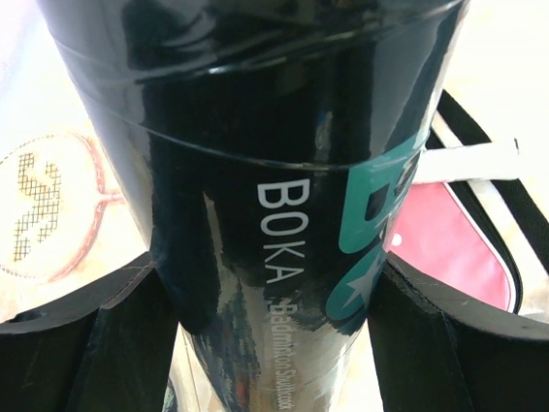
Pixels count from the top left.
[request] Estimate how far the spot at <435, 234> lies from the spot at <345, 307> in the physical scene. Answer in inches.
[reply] roughly 9.1 in
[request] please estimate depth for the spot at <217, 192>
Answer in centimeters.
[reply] Roughly 6.5 cm.
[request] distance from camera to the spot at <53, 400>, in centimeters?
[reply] Roughly 6.4 cm.
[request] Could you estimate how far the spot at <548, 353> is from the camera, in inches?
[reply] Estimated at 1.9 in.
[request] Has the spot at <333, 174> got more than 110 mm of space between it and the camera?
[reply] Nope
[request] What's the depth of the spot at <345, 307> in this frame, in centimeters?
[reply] It's 9.8 cm away.
